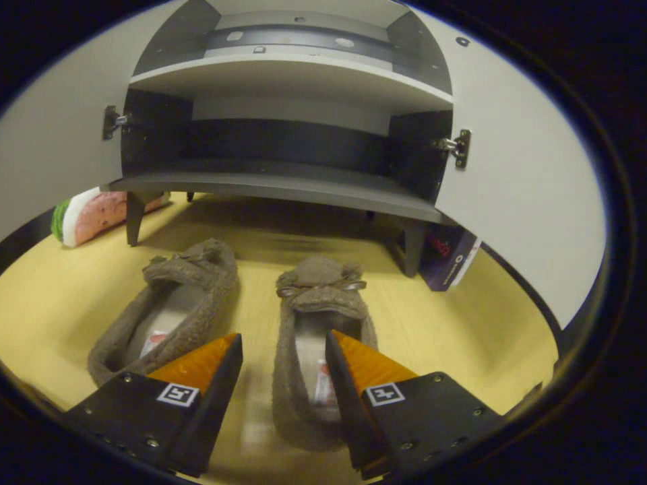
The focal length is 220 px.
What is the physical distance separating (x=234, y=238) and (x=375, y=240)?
27.3cm

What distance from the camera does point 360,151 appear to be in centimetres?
48.7

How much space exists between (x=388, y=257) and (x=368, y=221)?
6.35 inches

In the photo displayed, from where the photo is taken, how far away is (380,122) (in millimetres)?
439

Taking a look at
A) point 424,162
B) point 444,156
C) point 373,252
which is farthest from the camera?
point 373,252

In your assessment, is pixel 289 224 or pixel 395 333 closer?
pixel 395 333

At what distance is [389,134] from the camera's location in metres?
0.45

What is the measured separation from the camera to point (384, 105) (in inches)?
13.40

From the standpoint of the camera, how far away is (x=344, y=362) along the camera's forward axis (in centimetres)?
10.1

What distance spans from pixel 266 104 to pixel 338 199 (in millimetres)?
365

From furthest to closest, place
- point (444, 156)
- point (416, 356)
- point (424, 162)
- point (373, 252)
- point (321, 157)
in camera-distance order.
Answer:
1. point (321, 157)
2. point (373, 252)
3. point (424, 162)
4. point (444, 156)
5. point (416, 356)

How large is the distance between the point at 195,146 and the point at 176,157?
0.224 ft

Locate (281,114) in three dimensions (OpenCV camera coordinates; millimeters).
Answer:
(-82, -336, 413)

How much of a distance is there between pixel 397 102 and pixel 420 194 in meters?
0.19

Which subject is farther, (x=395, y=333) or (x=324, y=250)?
(x=324, y=250)

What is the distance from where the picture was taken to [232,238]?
346 mm

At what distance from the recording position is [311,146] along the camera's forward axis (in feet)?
1.57

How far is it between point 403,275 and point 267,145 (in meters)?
0.43

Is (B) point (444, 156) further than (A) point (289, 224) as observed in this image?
No

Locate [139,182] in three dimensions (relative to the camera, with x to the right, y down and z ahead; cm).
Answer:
(-22.8, -9.1, 19.2)

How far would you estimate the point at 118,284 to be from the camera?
0.19 meters

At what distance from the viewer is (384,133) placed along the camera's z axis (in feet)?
1.50

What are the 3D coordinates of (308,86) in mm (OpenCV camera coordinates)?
(-10, -309, 286)
